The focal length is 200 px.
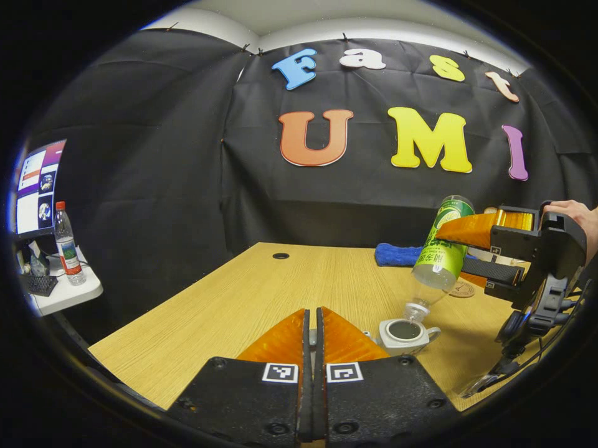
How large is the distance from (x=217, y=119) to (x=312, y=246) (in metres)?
0.767

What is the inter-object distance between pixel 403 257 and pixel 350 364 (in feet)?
1.805

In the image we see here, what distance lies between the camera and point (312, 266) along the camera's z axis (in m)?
0.539

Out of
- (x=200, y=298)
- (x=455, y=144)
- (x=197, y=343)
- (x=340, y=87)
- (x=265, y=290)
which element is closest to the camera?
(x=197, y=343)

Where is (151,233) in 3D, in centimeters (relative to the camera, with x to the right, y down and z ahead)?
(-54.0, 3.5, 58.2)

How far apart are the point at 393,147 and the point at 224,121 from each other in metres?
0.745

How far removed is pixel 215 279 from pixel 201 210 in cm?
43.6

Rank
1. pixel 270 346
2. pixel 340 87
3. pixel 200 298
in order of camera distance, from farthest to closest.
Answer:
pixel 340 87 > pixel 200 298 > pixel 270 346

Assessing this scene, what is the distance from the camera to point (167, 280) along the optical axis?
24.88 inches

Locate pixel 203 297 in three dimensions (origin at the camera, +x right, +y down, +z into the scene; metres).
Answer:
(-0.190, 0.160, 0.335)

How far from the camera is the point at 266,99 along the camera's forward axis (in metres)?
0.754

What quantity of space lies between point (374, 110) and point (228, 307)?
0.868 meters

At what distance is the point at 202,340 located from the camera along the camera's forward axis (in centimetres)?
20.7

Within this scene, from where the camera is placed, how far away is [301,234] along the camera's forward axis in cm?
78.3

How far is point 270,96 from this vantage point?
75.2 cm

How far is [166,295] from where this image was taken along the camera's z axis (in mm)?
620

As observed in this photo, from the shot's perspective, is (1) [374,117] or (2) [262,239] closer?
(1) [374,117]

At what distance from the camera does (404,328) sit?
175mm

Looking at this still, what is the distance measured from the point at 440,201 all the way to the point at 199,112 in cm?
105.1

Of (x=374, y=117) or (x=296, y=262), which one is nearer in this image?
(x=296, y=262)

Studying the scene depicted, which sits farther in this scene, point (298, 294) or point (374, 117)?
point (374, 117)

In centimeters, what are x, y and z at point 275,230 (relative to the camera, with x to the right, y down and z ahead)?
(-9.7, 3.0, 81.9)

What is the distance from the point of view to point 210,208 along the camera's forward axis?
780mm
